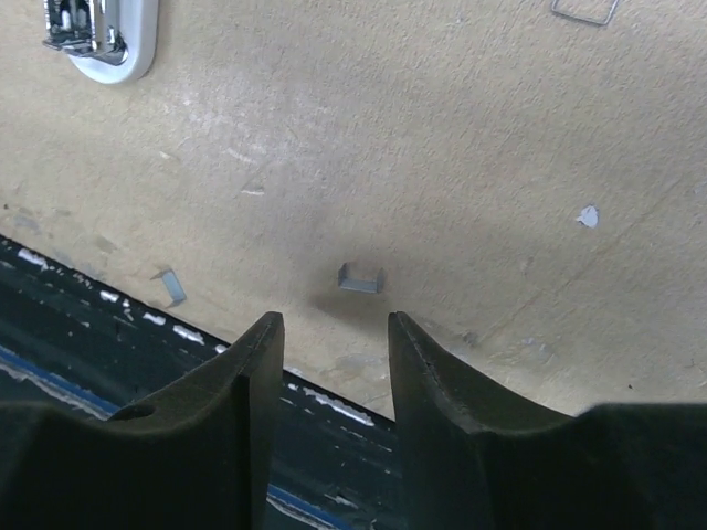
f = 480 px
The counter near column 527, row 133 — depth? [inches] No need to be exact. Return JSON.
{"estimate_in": 5}

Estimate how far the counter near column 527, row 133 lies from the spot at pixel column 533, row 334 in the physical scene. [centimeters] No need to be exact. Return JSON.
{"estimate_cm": 6}

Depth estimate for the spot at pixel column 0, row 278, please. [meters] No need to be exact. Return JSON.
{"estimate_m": 0.20}

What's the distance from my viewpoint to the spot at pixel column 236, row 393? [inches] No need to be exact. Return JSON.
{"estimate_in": 3}

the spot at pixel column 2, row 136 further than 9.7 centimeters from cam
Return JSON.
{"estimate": true}

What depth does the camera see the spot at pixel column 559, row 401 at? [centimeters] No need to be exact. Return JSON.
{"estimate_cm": 16}

